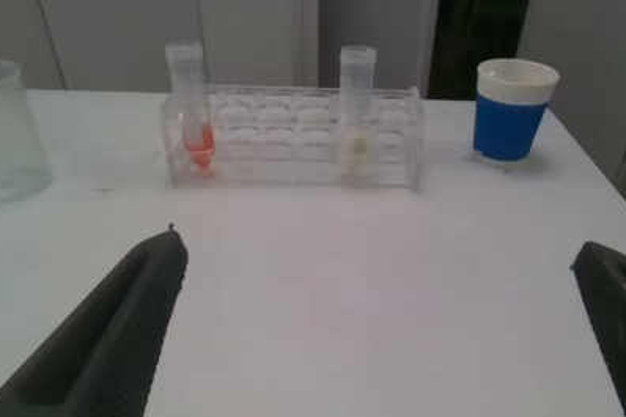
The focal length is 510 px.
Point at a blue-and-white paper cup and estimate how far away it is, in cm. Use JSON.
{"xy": [518, 82], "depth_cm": 51.6}
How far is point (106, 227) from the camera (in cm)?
43.0
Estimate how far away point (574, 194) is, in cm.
48.8
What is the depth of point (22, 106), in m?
0.440
